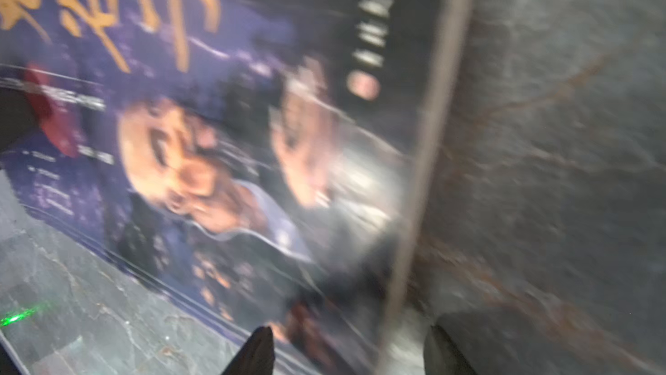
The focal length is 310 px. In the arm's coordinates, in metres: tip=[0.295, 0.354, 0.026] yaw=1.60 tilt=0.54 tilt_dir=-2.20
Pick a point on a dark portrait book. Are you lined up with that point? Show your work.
Dark portrait book: at (229, 52)
Spot straight below the gripper: (357, 324)
Gap right in the picture ≈ -0.031 m
Gap up in the picture ≈ 0.082 m
Picture right, in the arm's axes = (cos(yaw), sin(yaw)) = (cos(1.60), sin(1.60)) = (-0.029, 1.000)
Picture up, in the arm's axes = (-sin(yaw), cos(yaw)) = (-1.000, -0.029)
Move = gap right · picture right + gap up · picture up = -0.031 · (-0.029, 1.000) + 0.082 · (-1.000, -0.029) = (-0.081, -0.033) m
New position = tip + move = (0.295, 0.354) + (-0.081, -0.033) = (0.214, 0.321) m
Length of the move = √((-0.081)² + (-0.033)²) = 0.087 m
Lined up (within 0.02 m)? 0.087 ≥ 0.02, so no
